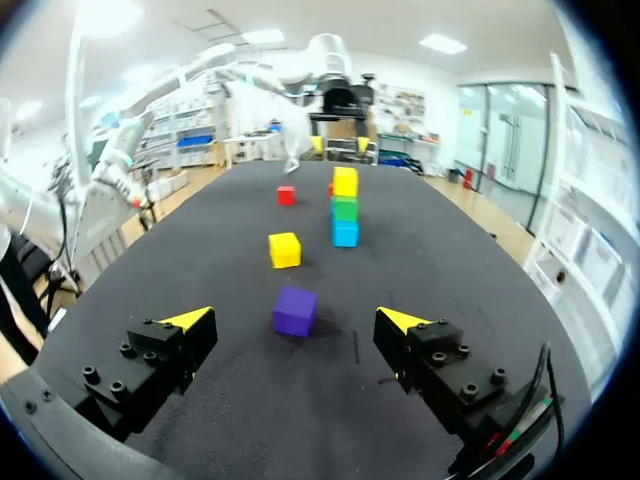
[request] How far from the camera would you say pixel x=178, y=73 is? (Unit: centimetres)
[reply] 47.9 cm
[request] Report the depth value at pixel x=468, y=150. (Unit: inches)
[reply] 149.7 in
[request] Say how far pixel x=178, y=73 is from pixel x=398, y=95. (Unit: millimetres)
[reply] 4672 mm
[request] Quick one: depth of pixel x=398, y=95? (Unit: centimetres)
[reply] 376.1 cm
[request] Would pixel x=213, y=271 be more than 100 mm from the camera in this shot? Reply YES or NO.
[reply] YES
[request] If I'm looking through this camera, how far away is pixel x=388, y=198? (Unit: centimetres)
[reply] 50.0 cm
